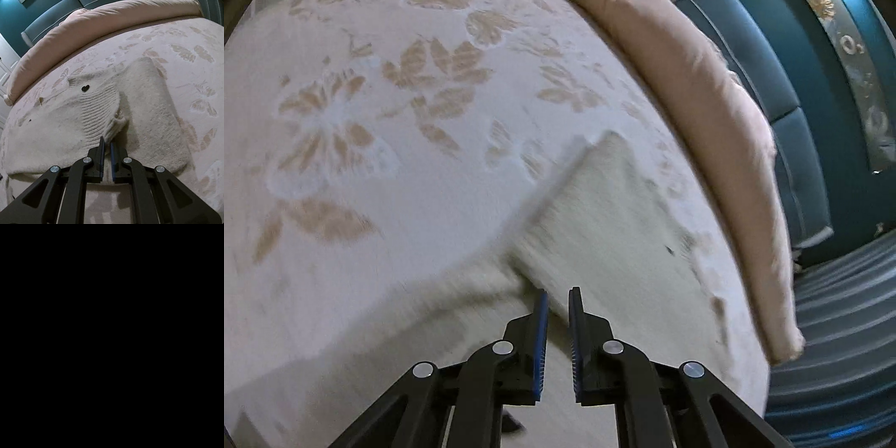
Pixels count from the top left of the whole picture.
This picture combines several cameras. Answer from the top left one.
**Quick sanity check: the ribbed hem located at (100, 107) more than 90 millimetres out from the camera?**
Yes

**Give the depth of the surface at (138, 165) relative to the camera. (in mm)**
The depth is 71 millimetres.

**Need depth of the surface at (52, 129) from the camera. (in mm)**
178 millimetres or so.

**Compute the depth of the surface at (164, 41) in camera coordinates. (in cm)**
Roughly 21.8 centimetres.

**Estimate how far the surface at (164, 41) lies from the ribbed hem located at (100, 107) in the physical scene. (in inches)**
About 10.1 inches.

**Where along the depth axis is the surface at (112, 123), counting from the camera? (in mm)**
Somewhere near 116 millimetres.

